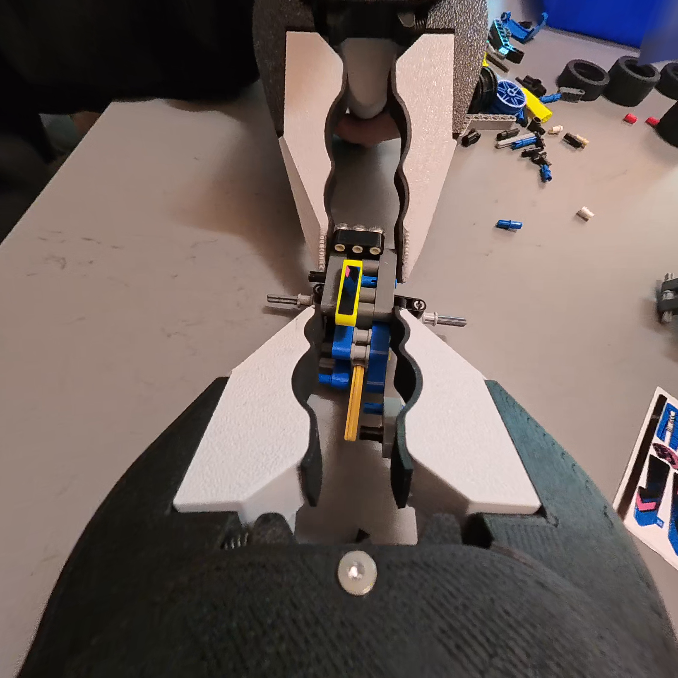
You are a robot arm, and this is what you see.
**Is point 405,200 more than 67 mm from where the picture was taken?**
yes

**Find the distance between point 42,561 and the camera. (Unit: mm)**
about 130 mm

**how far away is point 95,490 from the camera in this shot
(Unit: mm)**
about 141 mm

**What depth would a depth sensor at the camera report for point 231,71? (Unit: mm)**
about 237 mm

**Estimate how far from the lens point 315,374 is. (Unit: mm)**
about 110 mm

